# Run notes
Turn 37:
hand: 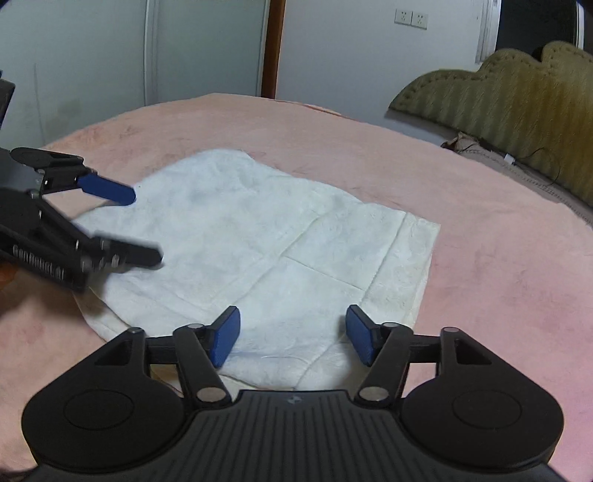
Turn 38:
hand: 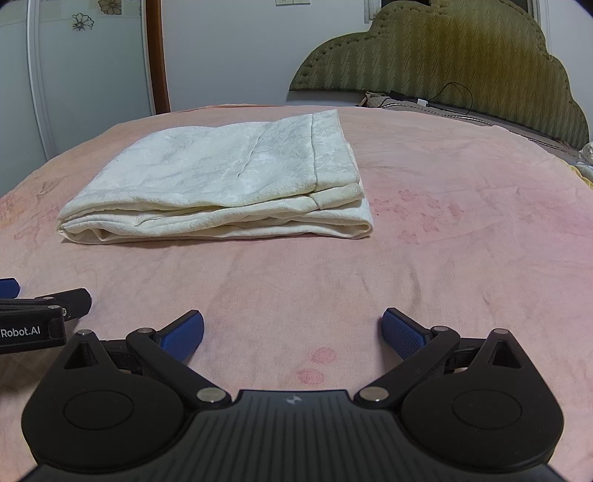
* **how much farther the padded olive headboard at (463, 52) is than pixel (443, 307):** 83 cm
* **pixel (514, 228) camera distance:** 22 cm
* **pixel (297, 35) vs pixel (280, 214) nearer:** pixel (280, 214)
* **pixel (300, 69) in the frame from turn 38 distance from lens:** 121 cm
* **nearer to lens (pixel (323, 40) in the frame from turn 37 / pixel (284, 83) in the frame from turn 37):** pixel (323, 40) in the frame from turn 37
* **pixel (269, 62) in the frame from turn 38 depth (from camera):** 123 cm
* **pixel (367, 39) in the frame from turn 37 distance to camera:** 114 cm
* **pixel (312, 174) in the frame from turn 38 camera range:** 22 cm
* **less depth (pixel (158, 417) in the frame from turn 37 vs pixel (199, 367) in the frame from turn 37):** pixel (158, 417) in the frame from turn 37
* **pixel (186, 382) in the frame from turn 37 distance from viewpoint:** 6 cm
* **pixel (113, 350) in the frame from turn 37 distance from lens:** 7 cm
